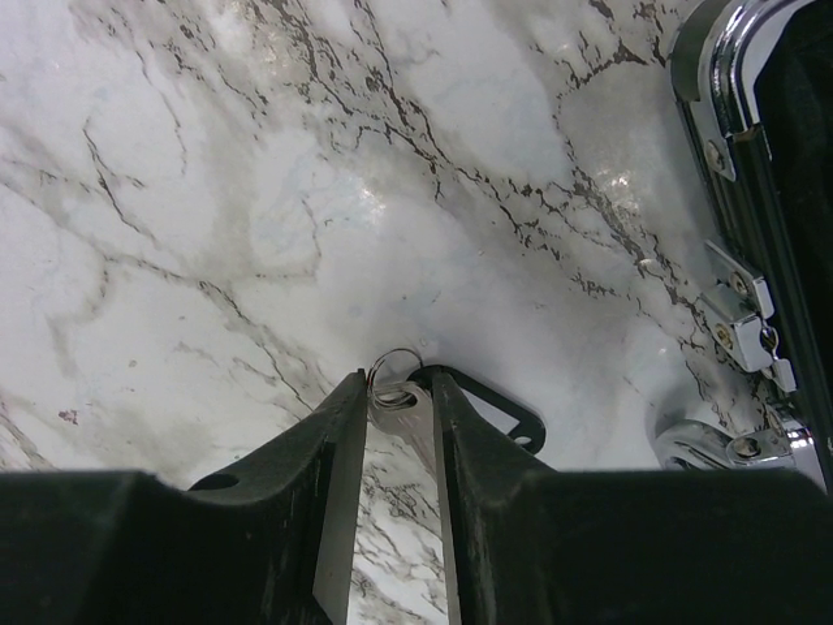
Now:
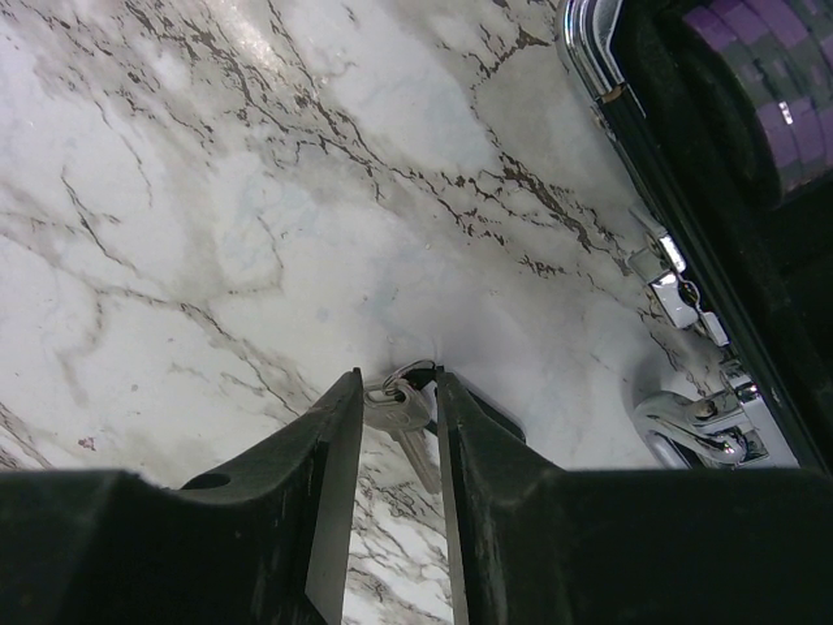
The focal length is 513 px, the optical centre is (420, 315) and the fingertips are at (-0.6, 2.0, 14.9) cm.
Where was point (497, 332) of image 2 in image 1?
[535, 346]
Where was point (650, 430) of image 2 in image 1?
[673, 456]
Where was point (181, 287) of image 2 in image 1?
[203, 264]
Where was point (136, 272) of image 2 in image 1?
[154, 243]
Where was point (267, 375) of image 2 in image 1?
[283, 365]
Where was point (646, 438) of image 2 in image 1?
[665, 461]
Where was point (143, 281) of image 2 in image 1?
[161, 253]
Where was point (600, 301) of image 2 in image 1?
[644, 326]
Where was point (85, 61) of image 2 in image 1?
[132, 5]
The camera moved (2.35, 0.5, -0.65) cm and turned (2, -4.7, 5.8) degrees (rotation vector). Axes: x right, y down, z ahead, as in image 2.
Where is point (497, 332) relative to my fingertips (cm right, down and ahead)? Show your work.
In image 1: (535, 346)
Lens distortion: small
Corrected for the turn = (535, 346) rotated by (-2, 4.7, -5.8) degrees = (584, 351)
Disparity in x = 584 − 497 = 87 px
Pixels from centre = 584 − 420 = 164 px
Depth = (focal length × move right − pixels from centre × move ahead) ÷ disparity = (513 × 2.35 − 164 × (-0.65)) ÷ 87 = (1205.55 − (-106.6)) ÷ 87 = 1312.15 ÷ 87 = 15.1 cm
Right of the camera = (x − centre x) × depth ÷ focal length = (497 − 420) × 15.1 ÷ 513 = 2.3 cm
Down from the camera = (y − centre y) × depth ÷ focal length = (332 − 315) × 15.1 ÷ 513 = 0.5 cm
Offset = (right, down, depth) − fingertips = (2.3, 0.5, 15.1) − (-0.6, 2.0, 14.9) = (2.9, -1.5, 0.2) cm
Between the fingers? maybe
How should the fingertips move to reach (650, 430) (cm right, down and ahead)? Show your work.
In image 1: (673, 456)
Lens distortion: small
Corrected for the turn = (673, 456) rotated by (-2, 4.7, -5.8) degrees = (745, 452)
Disparity in x = 745 − 650 = 95 px
Pixels from centre = 745 − 420 = 325 px
Depth = (focal length × move right − pixels from centre × move ahead) ÷ disparity = (513 × 2.35 − 325 × (-0.65)) ÷ 95 = (1205.55 − (-211.25)) ÷ 95 = 1416.8 ÷ 95 = 14.9 cm
Right of the camera = (x − centre x) × depth ÷ focal length = (650 − 420) × 14.9 ÷ 513 = 6.7 cm
Down from the camera = (y − centre y) × depth ÷ focal length = (430 − 315) × 14.9 ÷ 513 = 3.3 cm
Offset = (right, down, depth) − fingertips = (6.7, 3.3, 14.9) − (-0.6, 2.0, 14.9) = (7.3, 1.3, 0.0) cm
Between the fingers? no
